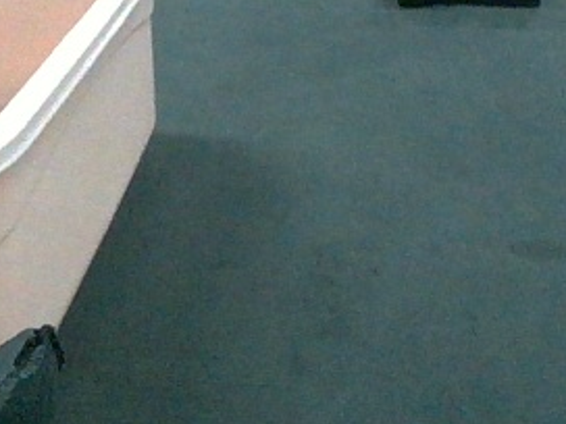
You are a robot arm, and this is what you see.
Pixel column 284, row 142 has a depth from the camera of 22.8 inches.
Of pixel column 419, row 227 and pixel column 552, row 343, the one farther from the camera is pixel column 419, row 227.
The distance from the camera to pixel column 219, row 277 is 17.9 inches.
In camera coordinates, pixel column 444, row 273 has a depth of 18.0 inches.
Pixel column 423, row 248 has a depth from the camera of 18.7 inches.
